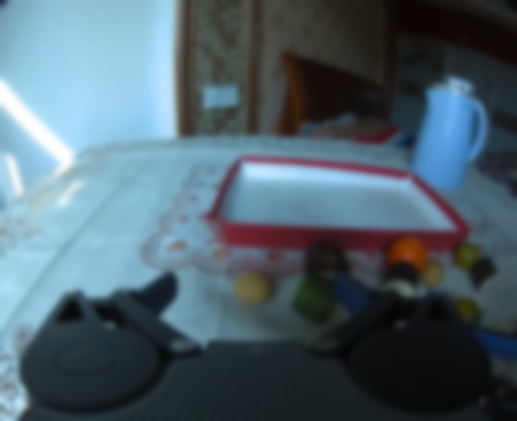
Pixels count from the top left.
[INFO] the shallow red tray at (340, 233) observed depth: 22.3cm
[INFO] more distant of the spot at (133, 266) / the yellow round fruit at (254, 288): the spot at (133, 266)
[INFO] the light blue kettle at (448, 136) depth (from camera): 38.3cm
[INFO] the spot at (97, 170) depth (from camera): 43.0cm
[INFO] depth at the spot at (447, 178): 41.2cm
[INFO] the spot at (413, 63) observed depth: 246.0cm
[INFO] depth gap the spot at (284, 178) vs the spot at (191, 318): 22.1cm
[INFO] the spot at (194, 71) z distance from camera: 77.6cm
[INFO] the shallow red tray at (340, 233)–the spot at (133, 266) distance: 20.2cm
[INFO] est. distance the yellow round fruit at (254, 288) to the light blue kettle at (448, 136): 51.9cm
